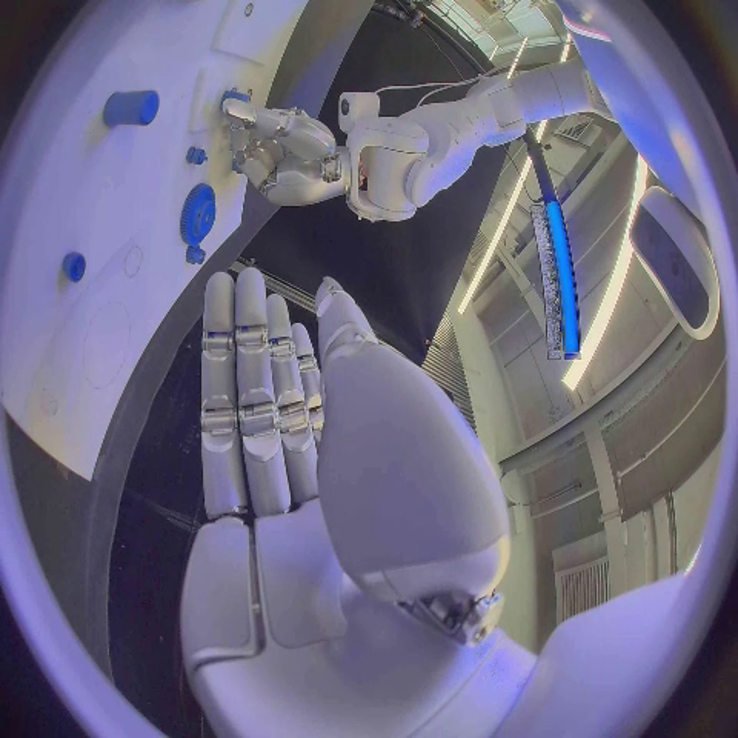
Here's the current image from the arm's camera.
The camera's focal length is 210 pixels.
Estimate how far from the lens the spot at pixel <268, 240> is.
About 90.1 centimeters from the camera.
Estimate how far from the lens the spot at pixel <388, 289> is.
About 122.3 centimeters from the camera.
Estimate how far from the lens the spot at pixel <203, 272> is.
About 26.9 centimeters from the camera.
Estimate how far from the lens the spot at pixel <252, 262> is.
About 88.7 centimeters from the camera.
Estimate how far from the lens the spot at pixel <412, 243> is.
About 111.8 centimeters from the camera.
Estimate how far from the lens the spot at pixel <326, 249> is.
About 101.7 centimeters from the camera.
